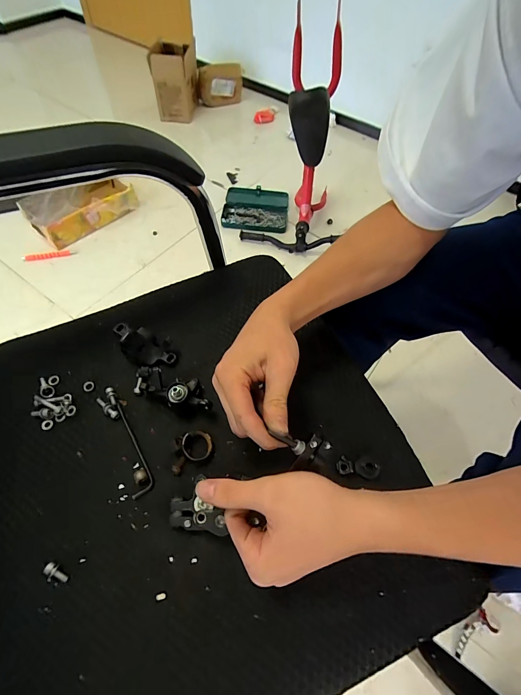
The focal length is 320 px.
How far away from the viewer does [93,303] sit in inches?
37.29

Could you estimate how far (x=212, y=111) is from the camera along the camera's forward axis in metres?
1.540

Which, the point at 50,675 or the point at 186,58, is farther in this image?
the point at 186,58

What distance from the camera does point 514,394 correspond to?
0.823 m

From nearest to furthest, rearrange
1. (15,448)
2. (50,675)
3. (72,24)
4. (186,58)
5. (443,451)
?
(50,675) → (15,448) → (443,451) → (186,58) → (72,24)

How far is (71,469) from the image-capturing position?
1.092ft

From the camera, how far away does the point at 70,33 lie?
67.81 inches

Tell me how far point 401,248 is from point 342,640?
0.373 m

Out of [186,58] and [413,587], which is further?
[186,58]

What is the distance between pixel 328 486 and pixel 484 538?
0.339ft

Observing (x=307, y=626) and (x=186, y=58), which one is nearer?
(x=307, y=626)

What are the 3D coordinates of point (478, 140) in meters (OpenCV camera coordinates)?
(0.177, -0.168, 0.264)

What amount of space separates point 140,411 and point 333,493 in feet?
0.777

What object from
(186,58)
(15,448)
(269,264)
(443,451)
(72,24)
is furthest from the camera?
(72,24)

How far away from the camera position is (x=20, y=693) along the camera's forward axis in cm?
24.5

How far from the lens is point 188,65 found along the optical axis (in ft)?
4.554

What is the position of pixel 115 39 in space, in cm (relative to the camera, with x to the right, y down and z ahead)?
(-85.0, -179.8, 184.6)

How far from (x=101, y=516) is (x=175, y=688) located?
0.150m

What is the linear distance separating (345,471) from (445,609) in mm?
136

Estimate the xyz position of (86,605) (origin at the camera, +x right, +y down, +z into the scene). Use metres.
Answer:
(-0.152, 0.225, 0.276)

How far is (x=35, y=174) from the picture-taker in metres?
0.272

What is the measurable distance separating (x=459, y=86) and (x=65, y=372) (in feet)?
1.581

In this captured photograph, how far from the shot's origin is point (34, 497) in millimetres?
321
